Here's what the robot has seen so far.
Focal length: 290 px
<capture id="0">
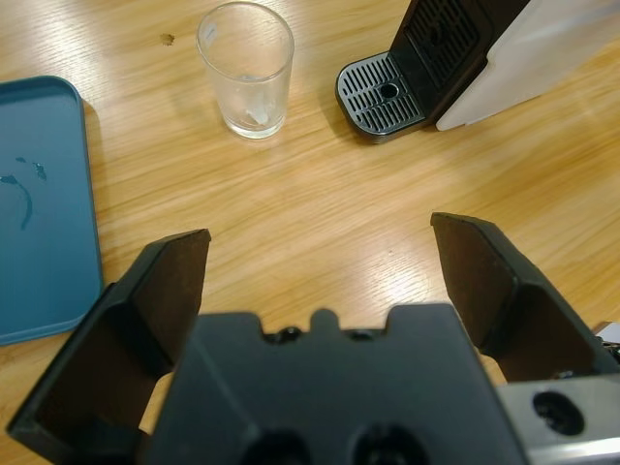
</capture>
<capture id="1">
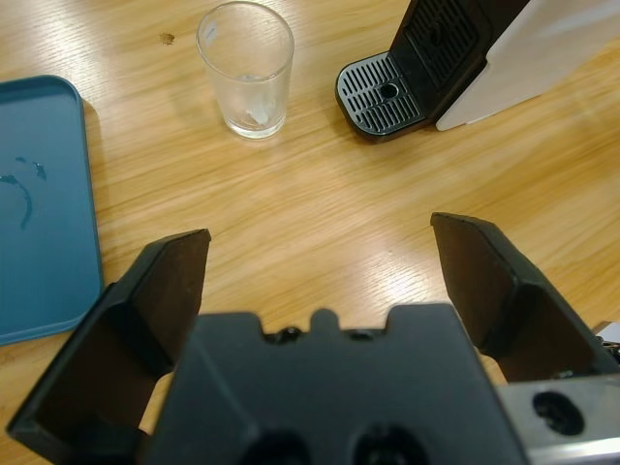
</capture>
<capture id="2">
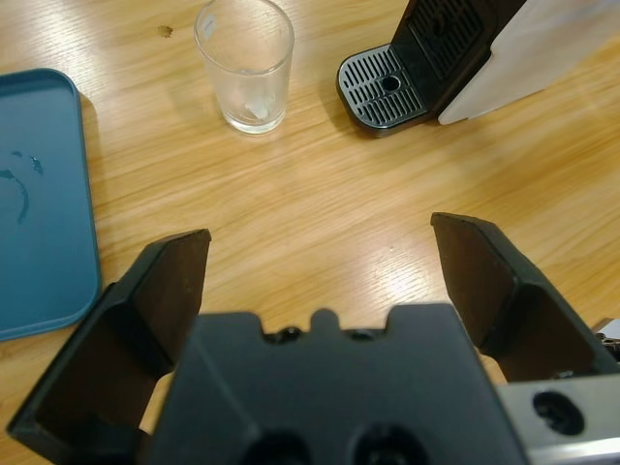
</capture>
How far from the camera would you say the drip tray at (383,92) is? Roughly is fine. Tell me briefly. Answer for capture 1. Maybe 29 centimeters.
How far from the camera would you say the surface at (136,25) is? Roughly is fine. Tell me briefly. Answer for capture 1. 29 centimeters, roughly.
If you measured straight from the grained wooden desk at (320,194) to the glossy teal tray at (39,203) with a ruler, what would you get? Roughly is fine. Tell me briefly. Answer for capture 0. Roughly 25 centimeters in a straight line.
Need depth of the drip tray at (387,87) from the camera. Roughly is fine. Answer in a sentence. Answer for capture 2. The depth is 29 centimeters.
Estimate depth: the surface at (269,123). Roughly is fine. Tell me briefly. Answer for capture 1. 27 centimeters from the camera.
